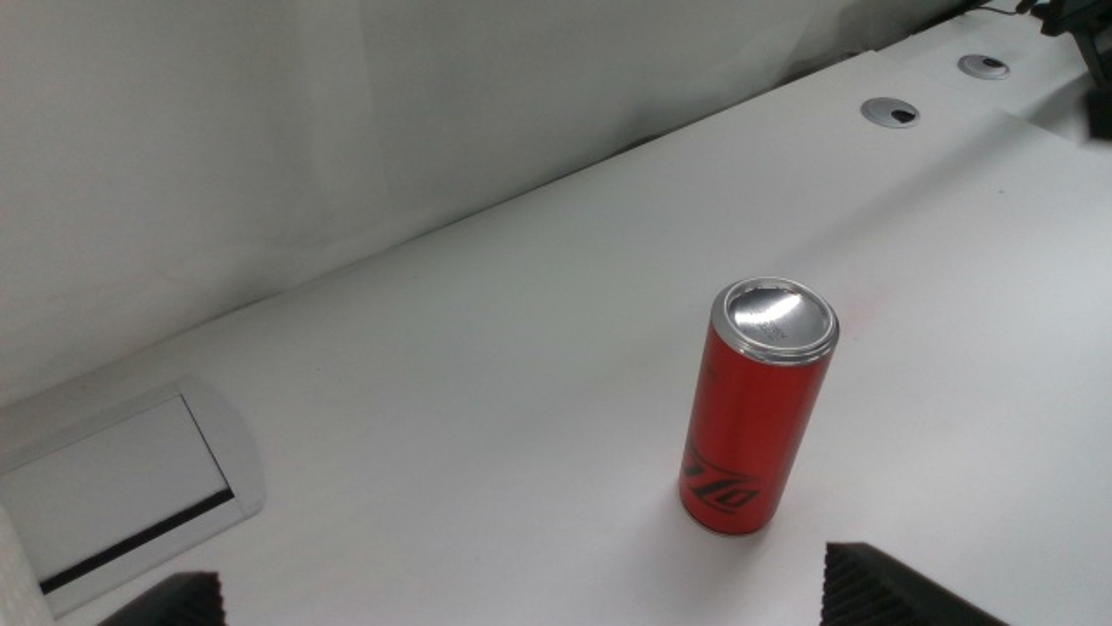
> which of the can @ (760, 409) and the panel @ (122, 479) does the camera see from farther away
the panel
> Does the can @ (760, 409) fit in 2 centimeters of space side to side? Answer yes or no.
no
